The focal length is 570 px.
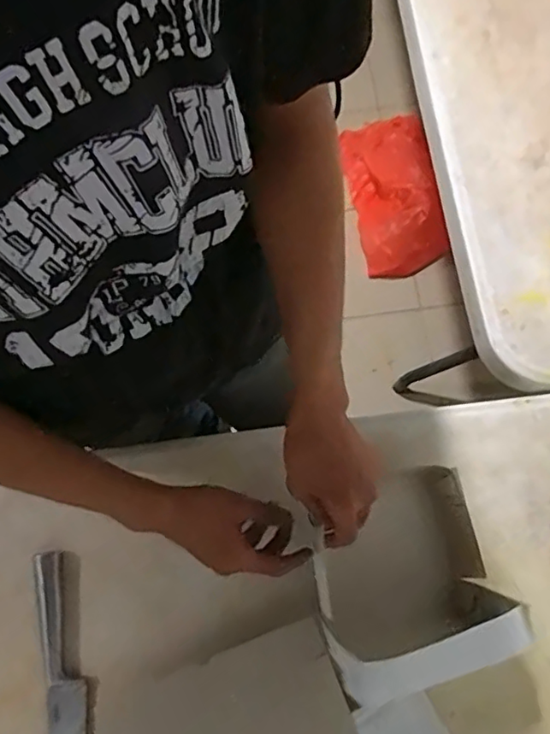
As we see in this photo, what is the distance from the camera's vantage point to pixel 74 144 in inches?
9.72

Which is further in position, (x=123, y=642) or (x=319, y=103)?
(x=123, y=642)

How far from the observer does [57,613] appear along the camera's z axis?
59.9cm

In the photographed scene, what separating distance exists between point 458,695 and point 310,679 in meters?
0.158

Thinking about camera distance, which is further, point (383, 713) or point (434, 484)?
point (434, 484)

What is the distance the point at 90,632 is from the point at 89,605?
0.091 ft

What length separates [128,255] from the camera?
0.334 meters

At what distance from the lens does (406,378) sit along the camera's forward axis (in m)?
1.414

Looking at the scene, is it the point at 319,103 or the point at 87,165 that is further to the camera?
the point at 319,103

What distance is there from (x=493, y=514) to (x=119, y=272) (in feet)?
1.693

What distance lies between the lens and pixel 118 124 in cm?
24.6

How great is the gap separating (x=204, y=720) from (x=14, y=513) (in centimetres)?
30.5

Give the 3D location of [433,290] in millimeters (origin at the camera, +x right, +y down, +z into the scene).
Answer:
(400, -192, 1465)

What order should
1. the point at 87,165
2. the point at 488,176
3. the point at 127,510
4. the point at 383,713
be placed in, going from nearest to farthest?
the point at 87,165
the point at 127,510
the point at 383,713
the point at 488,176

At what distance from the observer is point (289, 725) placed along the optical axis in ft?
1.944

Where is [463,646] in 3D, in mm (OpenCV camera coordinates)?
(165, 246, 500)

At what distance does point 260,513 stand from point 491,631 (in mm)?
230

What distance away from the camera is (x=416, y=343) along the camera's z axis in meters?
1.435

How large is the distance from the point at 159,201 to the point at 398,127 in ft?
4.025

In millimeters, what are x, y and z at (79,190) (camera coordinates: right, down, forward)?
(-94, -85, 273)

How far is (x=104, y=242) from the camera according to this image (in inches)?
12.48

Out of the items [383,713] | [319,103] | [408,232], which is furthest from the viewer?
[408,232]

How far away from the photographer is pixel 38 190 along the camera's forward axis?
10.04 inches
